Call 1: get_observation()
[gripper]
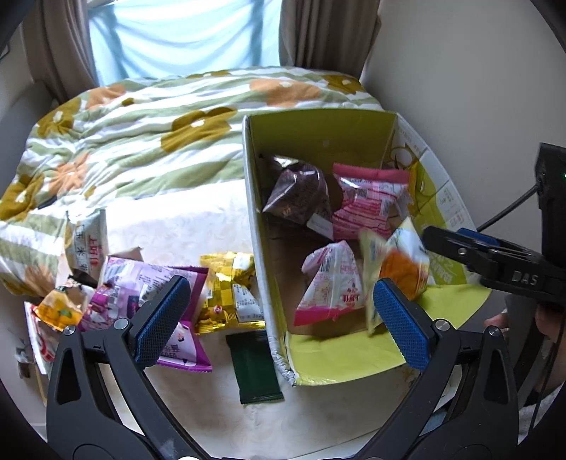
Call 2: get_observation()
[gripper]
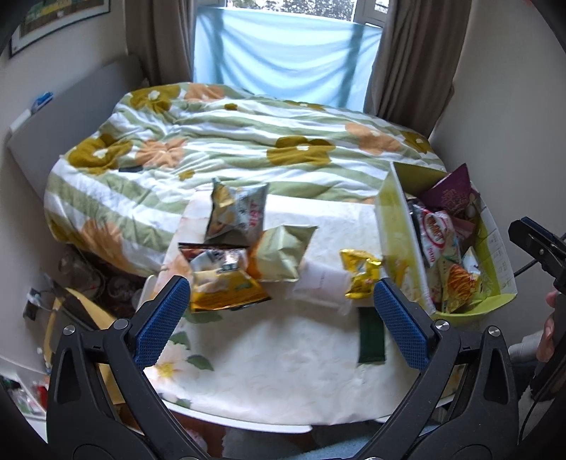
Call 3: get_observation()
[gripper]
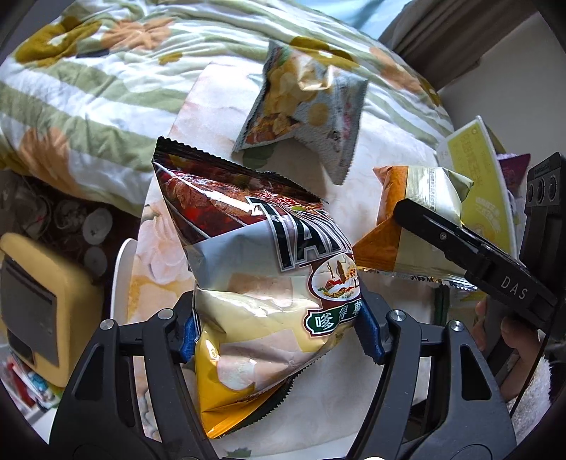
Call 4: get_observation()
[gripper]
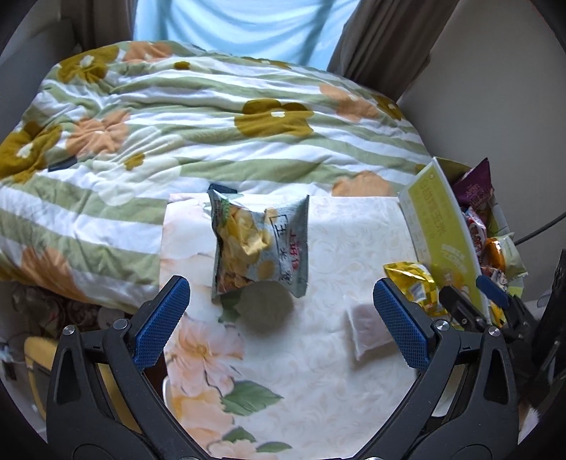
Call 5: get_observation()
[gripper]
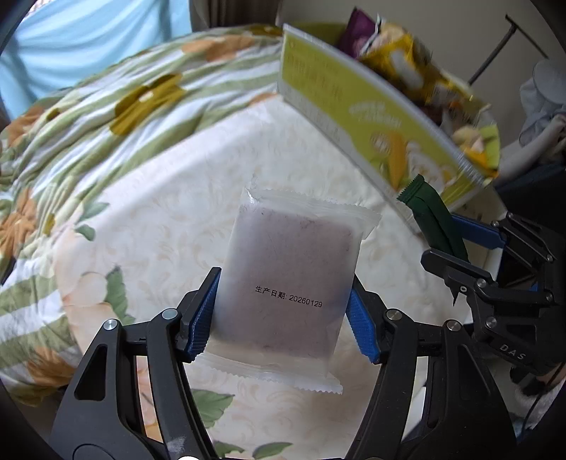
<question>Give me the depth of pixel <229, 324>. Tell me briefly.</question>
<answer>Depth: 3.3in.</answer>
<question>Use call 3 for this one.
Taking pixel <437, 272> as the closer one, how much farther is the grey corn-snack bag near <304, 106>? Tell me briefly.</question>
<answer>1.3in farther.</answer>
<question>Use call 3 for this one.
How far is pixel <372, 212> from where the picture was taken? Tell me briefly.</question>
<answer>Close to 8.9in.</answer>
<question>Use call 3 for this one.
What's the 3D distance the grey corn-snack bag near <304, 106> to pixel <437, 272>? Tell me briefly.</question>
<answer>Looks like 6.0in.</answer>
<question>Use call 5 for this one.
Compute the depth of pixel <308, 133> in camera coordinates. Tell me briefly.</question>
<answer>Looks like 11.4in.</answer>
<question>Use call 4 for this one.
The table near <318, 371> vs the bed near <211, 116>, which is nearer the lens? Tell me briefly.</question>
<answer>The table is the nearer one.</answer>
